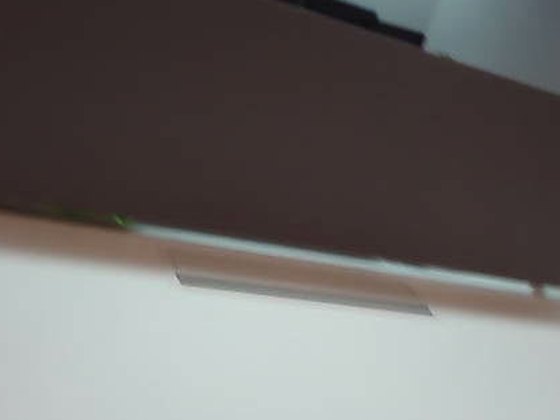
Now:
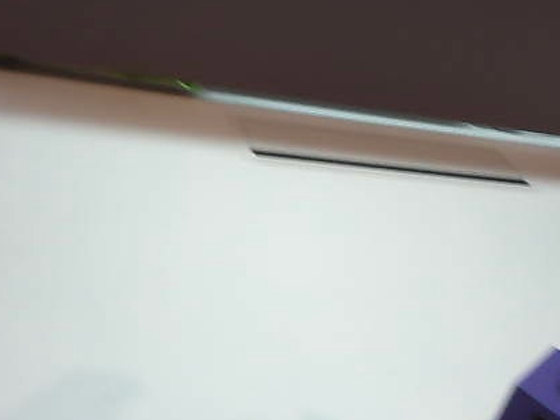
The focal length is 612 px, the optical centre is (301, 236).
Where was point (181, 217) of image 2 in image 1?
[107, 339]
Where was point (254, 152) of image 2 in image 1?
[181, 279]
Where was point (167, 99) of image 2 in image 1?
[100, 232]
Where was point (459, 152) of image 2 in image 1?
[371, 284]
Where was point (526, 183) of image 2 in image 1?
[431, 313]
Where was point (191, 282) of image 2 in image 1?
[113, 399]
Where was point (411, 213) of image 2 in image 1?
[326, 337]
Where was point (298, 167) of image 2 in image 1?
[222, 295]
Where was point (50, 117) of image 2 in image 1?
out of view
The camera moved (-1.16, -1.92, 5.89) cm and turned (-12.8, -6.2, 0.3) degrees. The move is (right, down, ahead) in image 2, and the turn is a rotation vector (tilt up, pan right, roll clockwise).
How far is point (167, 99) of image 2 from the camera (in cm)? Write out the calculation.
Same point in image 1: (100, 232)
Lens distortion: small
Without the rotation = (100, 232) rotated by (12.8, 6.2, -0.3) degrees = (167, 96)
Disparity in y = 96 - 99 = -3 px, too small to triangulate
Depth ≈ 77.6 cm
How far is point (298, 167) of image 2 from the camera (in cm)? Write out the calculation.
Same point in image 1: (222, 295)
Lens distortion: small
Without the rotation = (222, 295) rotated by (12.8, 6.2, -0.3) degrees = (289, 158)
Disparity in x = 289 - 298 = -9 px, too small to triangulate
Depth ≈ 70.3 cm
